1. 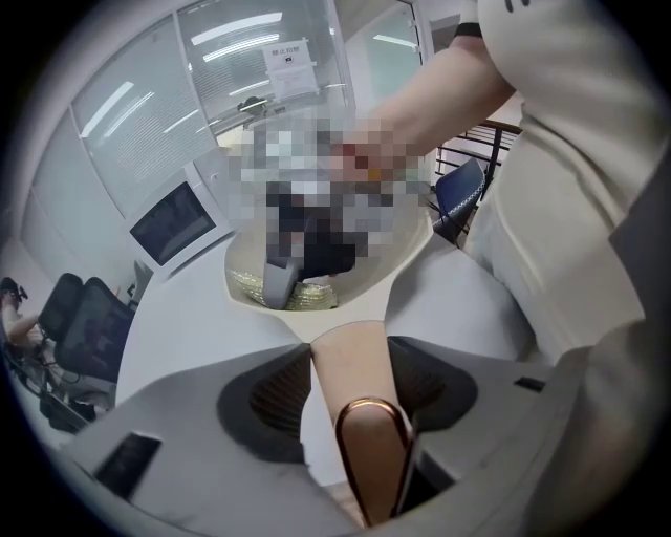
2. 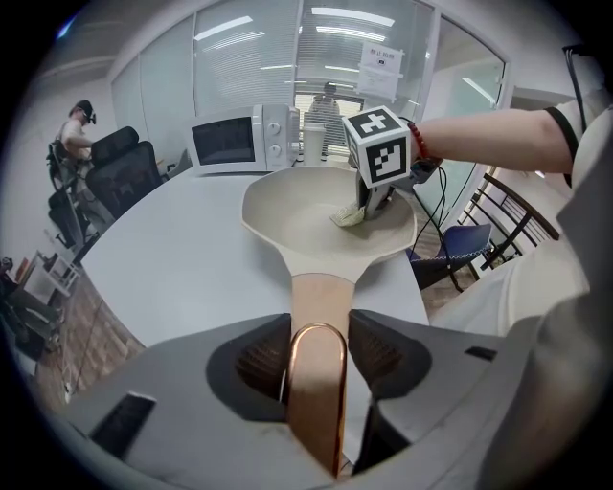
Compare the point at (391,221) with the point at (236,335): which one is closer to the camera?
point at (236,335)
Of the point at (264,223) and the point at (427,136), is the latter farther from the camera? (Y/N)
N
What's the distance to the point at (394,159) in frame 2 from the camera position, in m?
0.150
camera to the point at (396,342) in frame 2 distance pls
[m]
0.060
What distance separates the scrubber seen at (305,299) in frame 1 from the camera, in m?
0.168
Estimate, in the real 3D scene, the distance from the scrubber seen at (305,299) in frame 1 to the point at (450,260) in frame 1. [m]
0.223
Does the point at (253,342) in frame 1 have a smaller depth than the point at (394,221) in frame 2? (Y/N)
Y
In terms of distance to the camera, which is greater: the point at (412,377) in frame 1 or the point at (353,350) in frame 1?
point at (353,350) in frame 1
